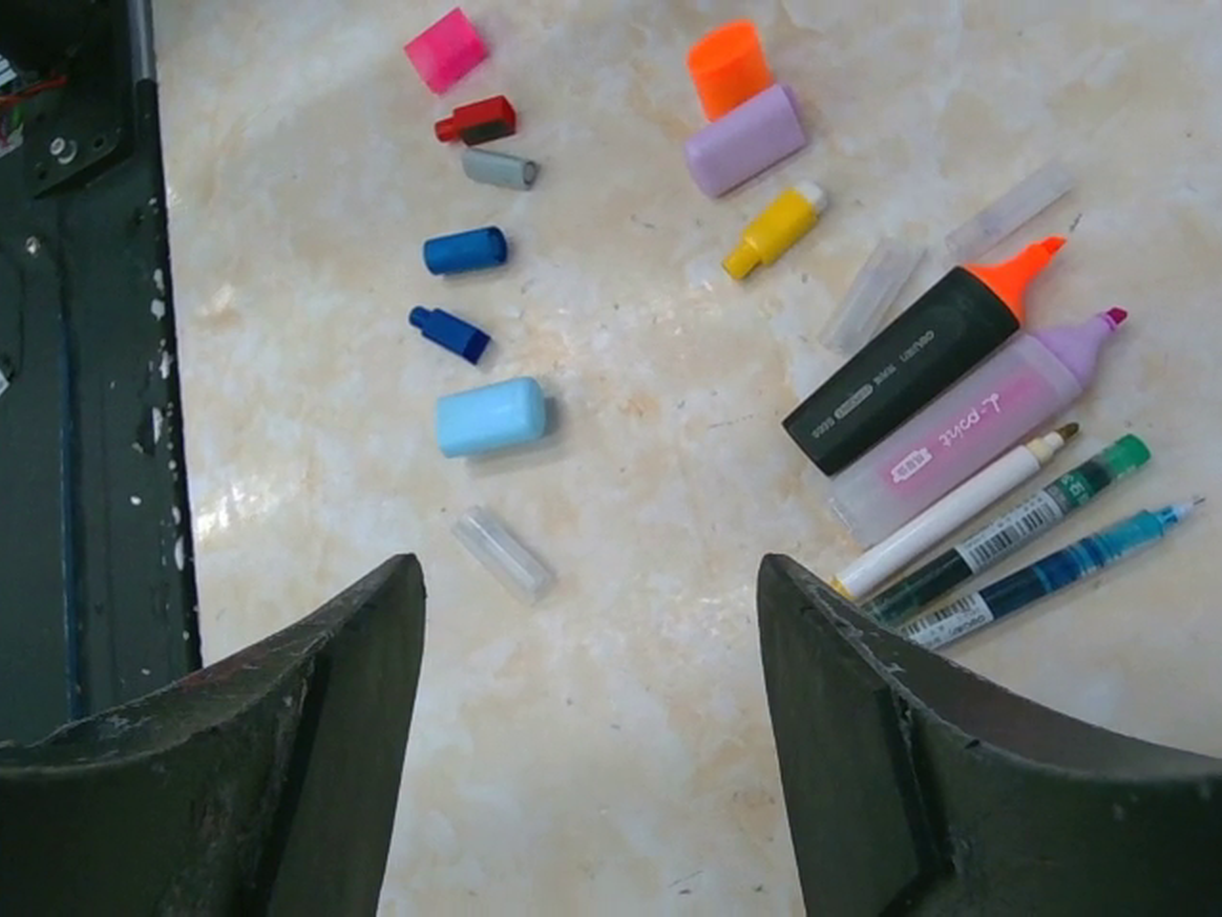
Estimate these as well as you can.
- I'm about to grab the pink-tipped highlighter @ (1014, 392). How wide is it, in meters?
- 0.024 meters.
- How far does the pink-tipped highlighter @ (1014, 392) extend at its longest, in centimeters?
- 10.1 centimeters.
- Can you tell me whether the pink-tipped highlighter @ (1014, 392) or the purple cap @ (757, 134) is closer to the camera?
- The pink-tipped highlighter.
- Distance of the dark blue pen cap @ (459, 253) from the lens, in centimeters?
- 32.4 centimeters.
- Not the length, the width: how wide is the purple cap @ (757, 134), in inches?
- 0.9 inches.
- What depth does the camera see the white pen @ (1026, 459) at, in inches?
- 9.4 inches.
